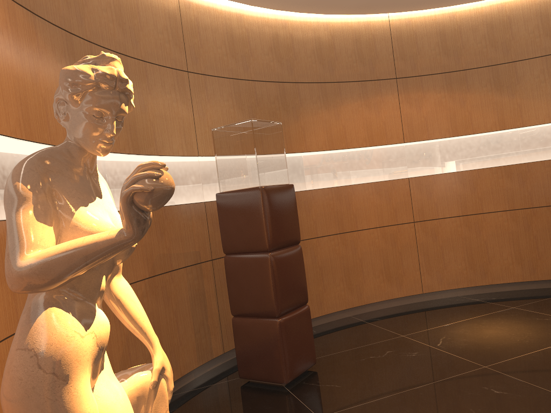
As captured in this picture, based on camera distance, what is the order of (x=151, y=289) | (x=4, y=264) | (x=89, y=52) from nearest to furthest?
1. (x=4, y=264)
2. (x=89, y=52)
3. (x=151, y=289)

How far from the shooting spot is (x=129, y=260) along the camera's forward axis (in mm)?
3335

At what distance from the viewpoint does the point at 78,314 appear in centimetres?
116

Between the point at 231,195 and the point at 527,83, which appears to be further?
the point at 527,83

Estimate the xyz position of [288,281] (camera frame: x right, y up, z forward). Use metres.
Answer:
(0.10, -0.57, 3.60)

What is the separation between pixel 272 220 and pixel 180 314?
43.2 inches

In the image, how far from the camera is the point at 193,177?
162 inches

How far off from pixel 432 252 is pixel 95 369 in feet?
16.0

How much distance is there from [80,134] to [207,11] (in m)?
3.54

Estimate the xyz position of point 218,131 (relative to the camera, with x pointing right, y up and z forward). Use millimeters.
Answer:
(-443, 581, 3690)

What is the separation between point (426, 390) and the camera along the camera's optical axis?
317cm

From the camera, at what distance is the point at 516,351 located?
12.0 feet

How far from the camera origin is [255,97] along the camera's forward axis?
15.6 feet

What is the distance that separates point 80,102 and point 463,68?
518 cm

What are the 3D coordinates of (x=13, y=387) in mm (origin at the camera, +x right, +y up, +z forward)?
(-595, -412, 1082)

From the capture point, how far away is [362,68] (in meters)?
5.39

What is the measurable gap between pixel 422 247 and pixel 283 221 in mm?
2512

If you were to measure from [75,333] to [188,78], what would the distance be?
337cm

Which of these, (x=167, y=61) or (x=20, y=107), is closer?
(x=20, y=107)

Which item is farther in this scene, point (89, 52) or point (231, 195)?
point (231, 195)

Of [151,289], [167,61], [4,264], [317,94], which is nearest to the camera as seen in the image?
[4,264]

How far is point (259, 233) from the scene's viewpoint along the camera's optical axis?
350 cm

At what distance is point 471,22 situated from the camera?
546 cm
